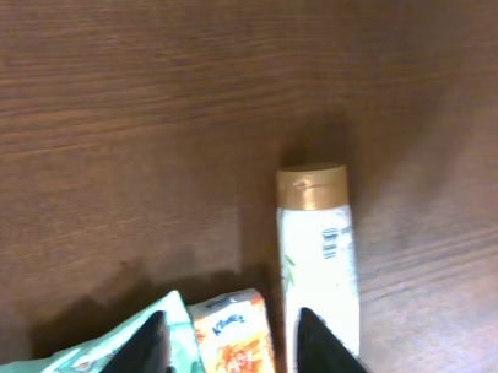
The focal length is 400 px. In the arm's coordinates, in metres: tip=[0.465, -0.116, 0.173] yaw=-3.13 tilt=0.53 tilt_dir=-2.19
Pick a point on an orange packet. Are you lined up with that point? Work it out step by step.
Orange packet: at (229, 317)
Where the gripper would land: (143, 230)
Offset right in the image ≈ 0.054 m
Offset up in the image ≈ -0.057 m
Image right, in the arm's axes = (cos(yaw), sin(yaw)) = (cos(-3.13), sin(-3.13)) = (-1.000, -0.012)
Image up, in the arm's axes = (-sin(yaw), cos(yaw)) = (0.012, -1.000)
Move = offset right * image right + offset up * image up = 0.054 * (-1.000, -0.012) + (-0.057) * (0.012, -1.000) = (-0.055, 0.056) m
New position = tip + move = (0.465, -0.116) + (-0.055, 0.056) = (0.410, -0.060) m
Length of the move = sqrt((-0.055)^2 + 0.056^2) = 0.078 m
Lined up (within 0.02 m)? 0.078 >= 0.02, so no
